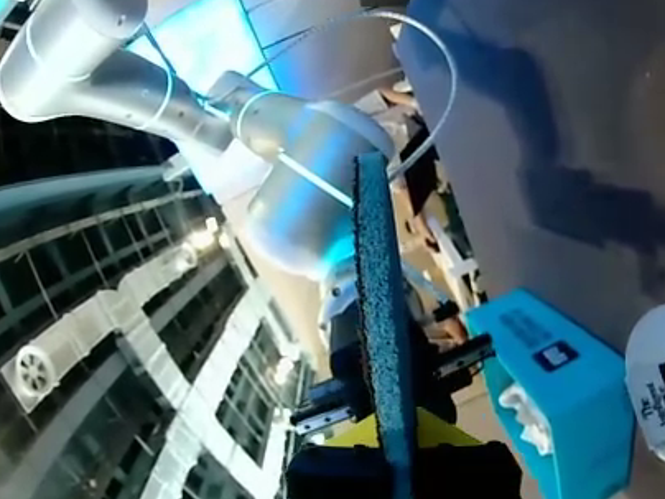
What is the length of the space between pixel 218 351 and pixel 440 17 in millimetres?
5651

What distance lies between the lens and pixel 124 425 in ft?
10.908

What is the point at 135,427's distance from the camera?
347.9cm

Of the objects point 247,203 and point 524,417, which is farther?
point 247,203

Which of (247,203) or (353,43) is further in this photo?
(247,203)

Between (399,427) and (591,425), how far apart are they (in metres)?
0.417

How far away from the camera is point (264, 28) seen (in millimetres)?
1680

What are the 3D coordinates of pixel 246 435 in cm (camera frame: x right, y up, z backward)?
(-158.7, -303.2, -514.5)

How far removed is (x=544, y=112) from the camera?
1.104 feet

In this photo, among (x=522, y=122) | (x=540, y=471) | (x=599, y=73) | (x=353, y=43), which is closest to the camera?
(x=599, y=73)

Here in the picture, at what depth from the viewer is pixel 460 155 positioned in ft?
2.381

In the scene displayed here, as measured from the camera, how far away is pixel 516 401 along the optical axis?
60.5 centimetres

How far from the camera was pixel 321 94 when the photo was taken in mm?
1958

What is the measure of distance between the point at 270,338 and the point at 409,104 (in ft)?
20.256

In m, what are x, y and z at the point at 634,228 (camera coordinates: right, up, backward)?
(0.289, 0.028, -0.245)

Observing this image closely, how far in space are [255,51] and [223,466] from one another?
5.038 meters

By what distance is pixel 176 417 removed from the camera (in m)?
3.844

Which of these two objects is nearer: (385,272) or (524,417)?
(385,272)

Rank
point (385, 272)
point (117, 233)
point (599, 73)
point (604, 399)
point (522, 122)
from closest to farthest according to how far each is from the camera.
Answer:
point (385, 272), point (599, 73), point (604, 399), point (522, 122), point (117, 233)

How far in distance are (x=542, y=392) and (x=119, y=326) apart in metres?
4.556

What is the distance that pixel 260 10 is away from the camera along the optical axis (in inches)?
63.20

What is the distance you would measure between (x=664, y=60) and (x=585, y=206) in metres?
0.221

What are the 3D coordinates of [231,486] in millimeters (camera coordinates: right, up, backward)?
(-1741, -3481, -4258)
